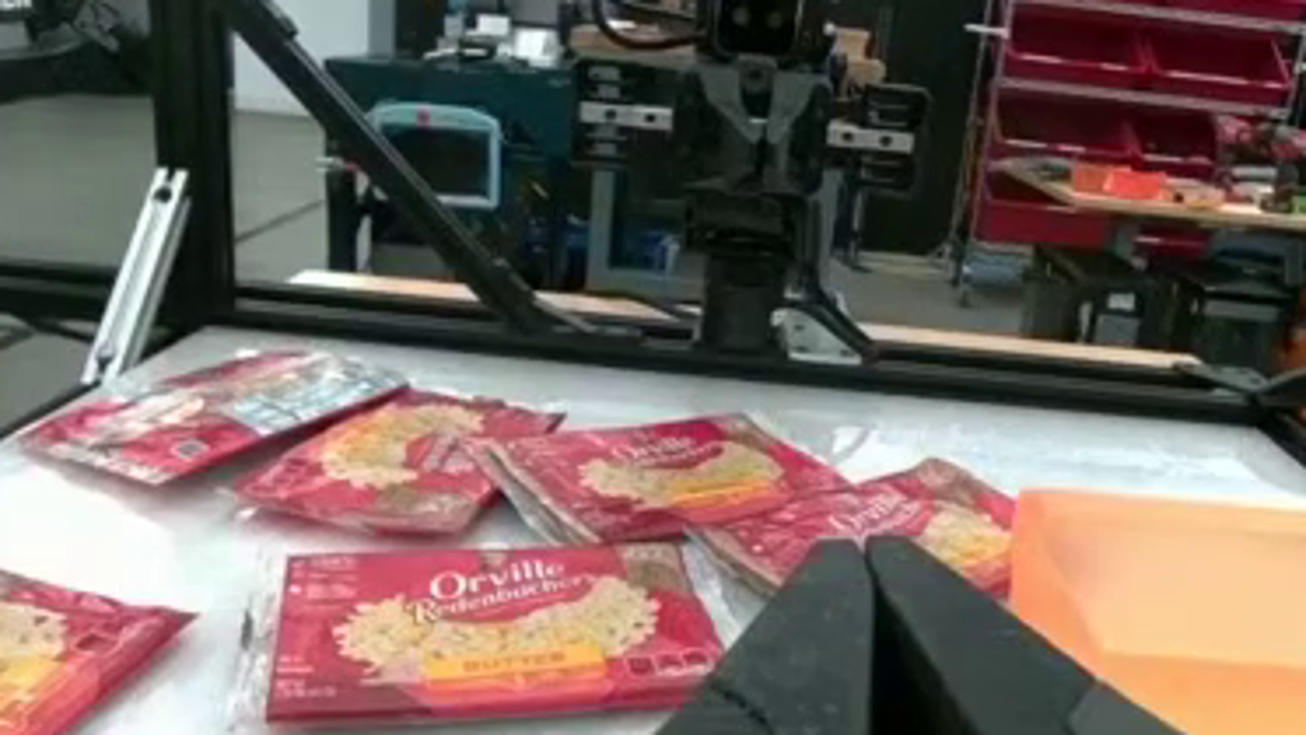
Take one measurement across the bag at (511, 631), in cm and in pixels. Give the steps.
True span ≈ 15.7 cm
Edge pixels: (268, 640), (713, 625)
Apparent span = sqrt((713 - 268)^2 + (640 - 625)^2) = 445 px
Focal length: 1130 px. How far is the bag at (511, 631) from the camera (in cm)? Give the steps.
Distance from the camera = focal length * true span / apparent span = 1130 * 15.7 / 445 = 39.9 cm
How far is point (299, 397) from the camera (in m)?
0.585
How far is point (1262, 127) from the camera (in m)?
3.223
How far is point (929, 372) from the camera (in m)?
0.761
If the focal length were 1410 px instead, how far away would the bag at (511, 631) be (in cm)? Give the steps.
Distance from the camera = focal length * true span / apparent span = 1410 * 15.7 / 445 = 49.7 cm
